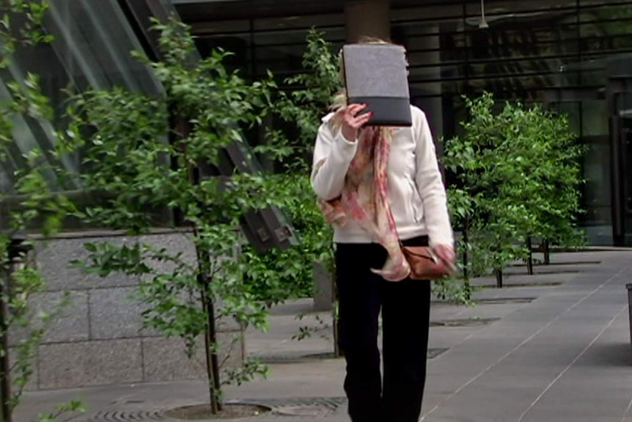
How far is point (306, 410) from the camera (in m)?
11.729
